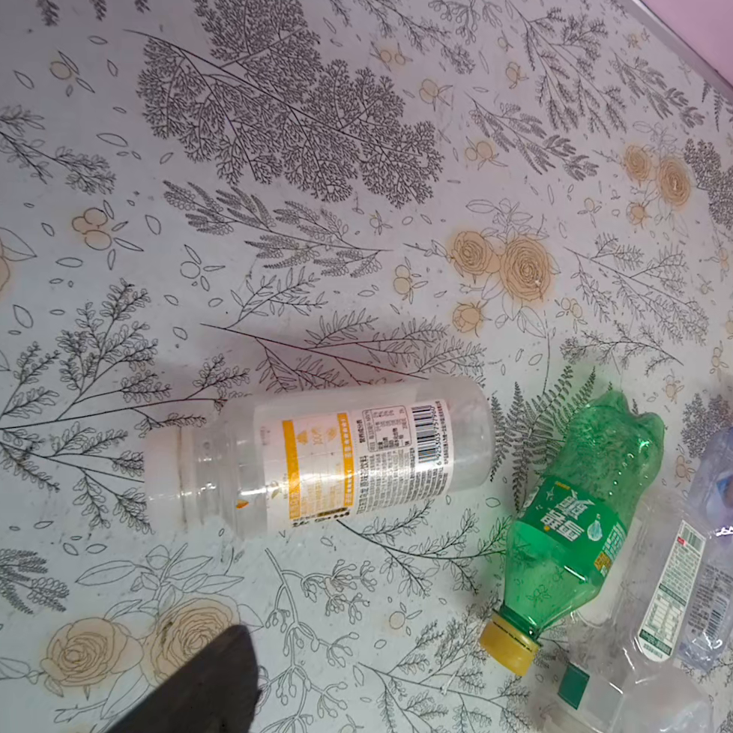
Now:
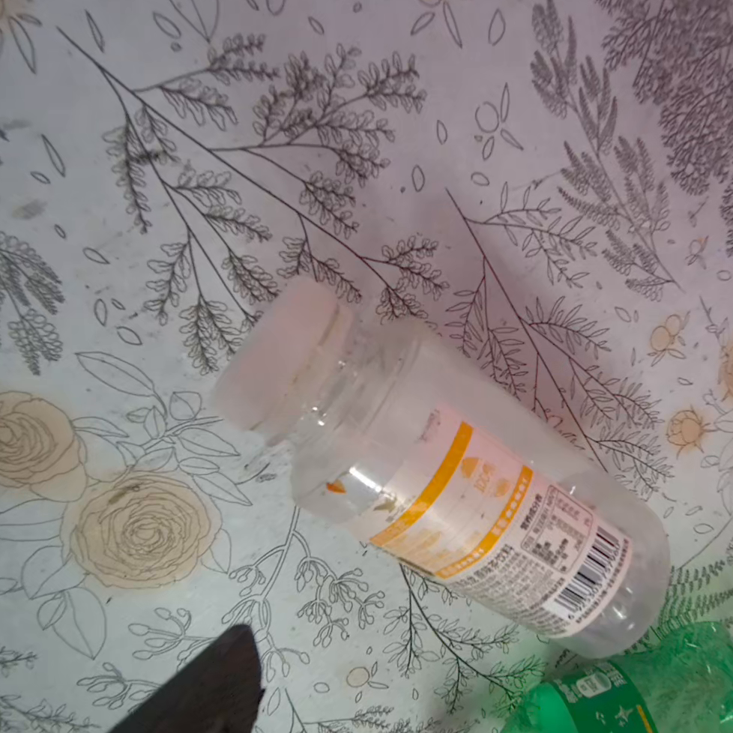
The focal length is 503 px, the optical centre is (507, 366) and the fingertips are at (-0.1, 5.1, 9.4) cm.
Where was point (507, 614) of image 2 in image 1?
[410, 494]
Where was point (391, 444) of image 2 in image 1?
[249, 460]
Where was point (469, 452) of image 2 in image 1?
[298, 431]
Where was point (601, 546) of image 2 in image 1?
[421, 415]
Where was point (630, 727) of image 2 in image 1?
[557, 495]
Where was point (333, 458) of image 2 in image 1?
[229, 496]
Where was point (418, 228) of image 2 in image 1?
[204, 356]
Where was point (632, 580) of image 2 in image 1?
[460, 417]
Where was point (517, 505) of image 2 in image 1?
[348, 434]
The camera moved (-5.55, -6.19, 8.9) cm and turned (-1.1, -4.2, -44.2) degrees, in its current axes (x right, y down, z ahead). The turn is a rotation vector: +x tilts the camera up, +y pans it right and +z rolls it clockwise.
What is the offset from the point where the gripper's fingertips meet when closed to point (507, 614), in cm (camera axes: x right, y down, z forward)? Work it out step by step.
In image 1: (410, 494)
Lens distortion: small
Without the rotation = (410, 494) rotated by (1.1, 4.2, 44.2) degrees = (388, 394)
Disparity in y = 394 − 614 = -220 px
Pixels from centre = 394 − 366 = 28 px
Depth = (focal length × move down − pixels from centre × move ahead) / disparity = (503 × (-6.19) − 28 × 8.9) / (-220) = (-3113.57 − 249.2) / (-220) = -3362.77 / (-220) = 15.3 cm
Right of the camera ≈ 0.0 cm
Down from the camera ≈ 7.1 cm
From the fingertips = (right, down, depth) − fingertips = (0.0, 7.1, 15.3) − (-0.1, 5.1, 9.4) = (0.1, 2.0, 5.9) cm
If I closed now, would that point be between the fingertips? no
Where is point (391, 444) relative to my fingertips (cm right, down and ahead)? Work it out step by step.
In image 1: (249, 460)
Lens distortion: small
Without the rotation = (249, 460) rotated by (1.1, 4.2, 44.2) degrees = (301, 262)
Disparity in y = 262 − 444 = -182 px
Pixels from centre = 262 − 366 = -104 px
Depth = (focal length × move down − pixels from centre × move ahead) / disparity = (503 × (-6.19) − (-104) × 8.9) / (-182) = (-3113.57 − (-925.6)) / (-182) = -2187.97 / (-182) = 12.0 cm
Right of the camera ≈ -2.8 cm
Down from the camera ≈ 1.7 cm
From the fingertips = (right, down, depth) − fingertips = (-2.8, 1.7, 12.0) − (-0.1, 5.1, 9.4) = (-2.7, -3.4, 2.6) cm
If I closed now, would that point be between the fingertips? no
